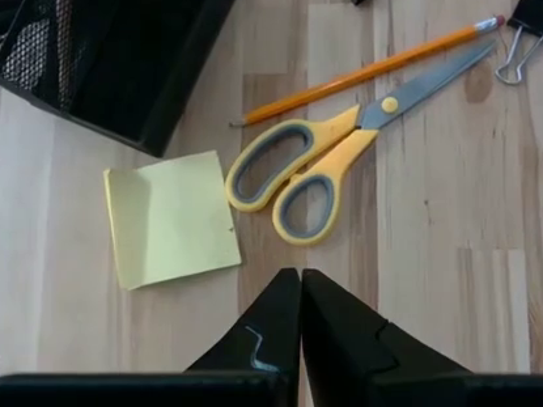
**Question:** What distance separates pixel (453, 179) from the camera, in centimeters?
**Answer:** About 26.4cm from the camera.

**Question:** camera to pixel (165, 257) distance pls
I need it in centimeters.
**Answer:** Maybe 26.9cm.

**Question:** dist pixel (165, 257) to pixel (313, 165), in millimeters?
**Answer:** approx 110mm

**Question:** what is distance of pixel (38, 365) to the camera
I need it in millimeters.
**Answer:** Somewhere near 273mm.

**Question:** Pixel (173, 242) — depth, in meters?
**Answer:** 0.270m.

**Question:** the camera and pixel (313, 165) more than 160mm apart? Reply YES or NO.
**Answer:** YES

